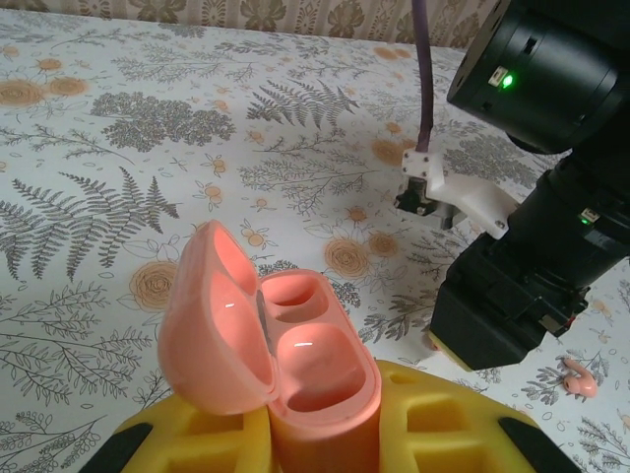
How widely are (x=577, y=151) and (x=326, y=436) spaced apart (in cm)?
19.4

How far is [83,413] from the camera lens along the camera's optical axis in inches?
8.10

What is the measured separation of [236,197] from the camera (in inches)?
13.18

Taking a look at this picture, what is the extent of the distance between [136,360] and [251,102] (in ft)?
0.99

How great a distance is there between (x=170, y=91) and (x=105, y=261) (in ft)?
0.72

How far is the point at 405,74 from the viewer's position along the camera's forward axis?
0.59m

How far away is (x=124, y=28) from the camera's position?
454 mm

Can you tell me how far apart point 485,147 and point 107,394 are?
1.663ft

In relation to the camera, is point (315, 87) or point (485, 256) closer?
point (485, 256)

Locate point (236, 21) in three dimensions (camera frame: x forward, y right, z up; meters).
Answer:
(0.534, -0.115, 0.303)

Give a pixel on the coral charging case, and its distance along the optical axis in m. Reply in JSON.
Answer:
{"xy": [285, 355], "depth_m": 0.077}

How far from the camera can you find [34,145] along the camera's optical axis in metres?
0.31

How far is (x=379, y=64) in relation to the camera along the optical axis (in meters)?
0.59

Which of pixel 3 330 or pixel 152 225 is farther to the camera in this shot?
pixel 152 225

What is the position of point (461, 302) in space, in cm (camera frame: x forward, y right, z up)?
(22.8, 8.5, -3.9)

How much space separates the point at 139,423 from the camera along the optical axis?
63 millimetres

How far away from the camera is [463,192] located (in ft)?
0.78
